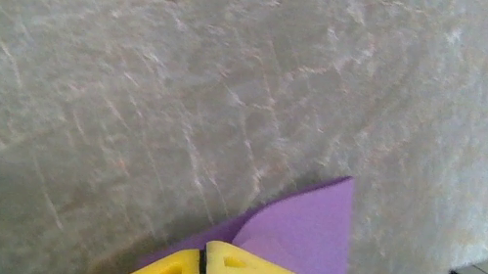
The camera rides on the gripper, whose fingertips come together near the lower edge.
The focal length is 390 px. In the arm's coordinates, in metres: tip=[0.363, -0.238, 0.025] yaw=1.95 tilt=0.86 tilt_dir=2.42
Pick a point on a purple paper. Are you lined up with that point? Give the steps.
Purple paper: at (300, 231)
Going straight down, the gripper lands at: (182, 252)
Offset right in the picture ≈ 0.052 m
Offset up in the picture ≈ -0.009 m, after correcting for the viewing angle (in raw pixels, the point is above the landing spot)
Picture right, in the arm's axes = (cos(yaw), sin(yaw)) = (cos(1.95), sin(1.95)) = (-0.370, 0.929)
Picture up, in the arm's axes = (-sin(yaw), cos(yaw)) = (-0.929, -0.370)
Move = offset right · picture right + offset up · picture up = 0.052 · (-0.370, 0.929) + (-0.009) · (-0.929, -0.370) = (-0.011, 0.052) m
Goal = tip + move = (0.363, -0.238) + (-0.011, 0.052) = (0.352, -0.186) m
Length of the move = √((-0.011)² + 0.052²) = 0.053 m
Lined up (within 0.02 m)? 0.053 ≥ 0.02, so no
